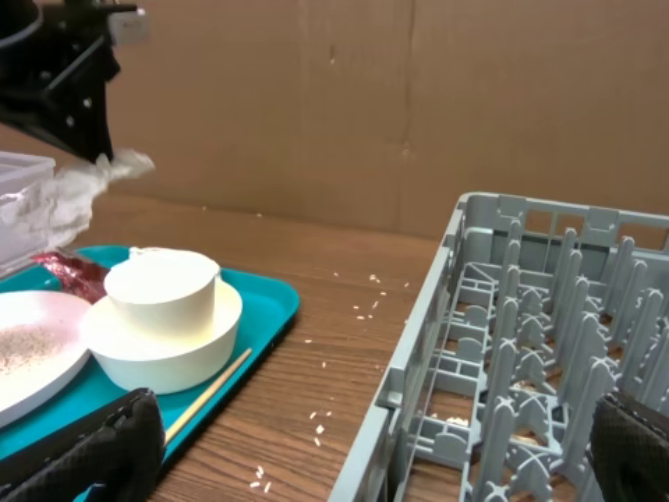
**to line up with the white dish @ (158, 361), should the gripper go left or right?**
left

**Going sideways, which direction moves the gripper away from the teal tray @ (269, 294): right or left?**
right

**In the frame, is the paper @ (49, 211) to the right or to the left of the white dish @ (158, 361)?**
left

